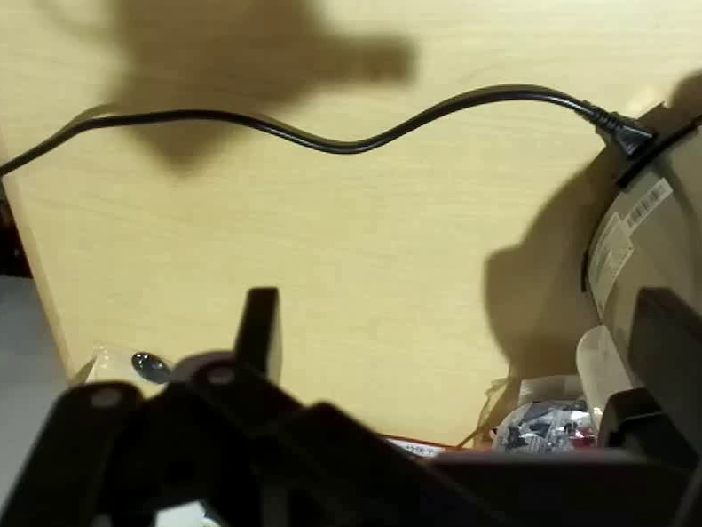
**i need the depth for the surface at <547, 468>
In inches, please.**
Depth: 3.8 in.

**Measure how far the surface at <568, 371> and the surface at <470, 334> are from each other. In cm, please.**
~10.1 cm

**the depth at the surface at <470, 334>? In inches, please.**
Roughly 24.4 in from the viewpoint.

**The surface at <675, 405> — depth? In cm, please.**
Looks like 14.3 cm.

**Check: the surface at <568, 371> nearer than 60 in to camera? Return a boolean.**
true

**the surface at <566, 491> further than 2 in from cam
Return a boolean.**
true

